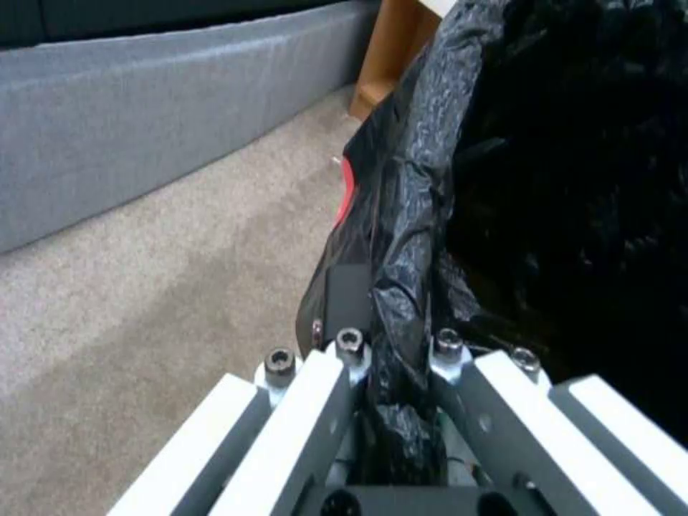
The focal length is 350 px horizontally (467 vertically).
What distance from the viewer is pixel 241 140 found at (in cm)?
68.9

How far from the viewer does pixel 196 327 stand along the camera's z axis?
18.57 inches

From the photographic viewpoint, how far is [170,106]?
511 millimetres

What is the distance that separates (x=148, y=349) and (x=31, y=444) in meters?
0.124

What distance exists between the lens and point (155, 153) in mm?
529

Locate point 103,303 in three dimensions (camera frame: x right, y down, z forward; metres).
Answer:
(-0.307, 0.044, 0.441)

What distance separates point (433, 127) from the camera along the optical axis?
12.8 centimetres

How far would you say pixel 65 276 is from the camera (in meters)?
0.441

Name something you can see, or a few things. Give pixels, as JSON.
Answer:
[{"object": "crinkled black bag", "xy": [545, 178]}]

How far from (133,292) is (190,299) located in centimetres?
7.2

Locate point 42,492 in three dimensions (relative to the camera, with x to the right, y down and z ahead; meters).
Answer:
(-0.286, 0.167, 0.328)

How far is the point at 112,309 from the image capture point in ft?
1.452

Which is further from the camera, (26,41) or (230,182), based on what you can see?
(230,182)

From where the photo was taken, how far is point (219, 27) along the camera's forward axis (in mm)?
547

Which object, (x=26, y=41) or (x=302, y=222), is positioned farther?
(x=302, y=222)

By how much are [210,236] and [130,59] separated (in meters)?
0.211

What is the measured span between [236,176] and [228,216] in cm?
8.4

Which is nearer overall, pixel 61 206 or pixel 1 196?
pixel 1 196
